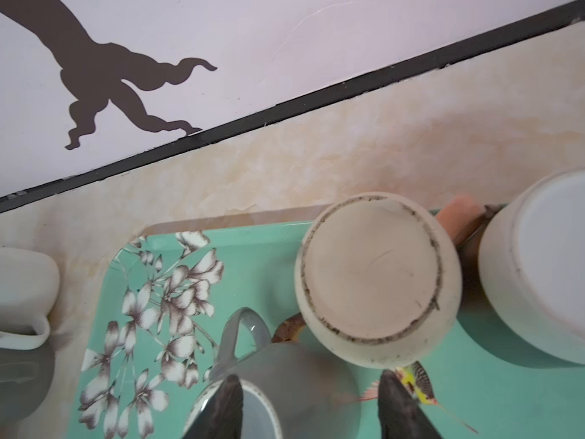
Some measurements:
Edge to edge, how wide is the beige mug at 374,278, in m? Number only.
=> 0.081
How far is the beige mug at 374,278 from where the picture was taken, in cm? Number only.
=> 13.8
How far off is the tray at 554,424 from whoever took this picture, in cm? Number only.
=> 17.3
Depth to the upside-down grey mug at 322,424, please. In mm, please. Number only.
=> 156
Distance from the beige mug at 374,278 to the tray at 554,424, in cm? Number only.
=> 14.9
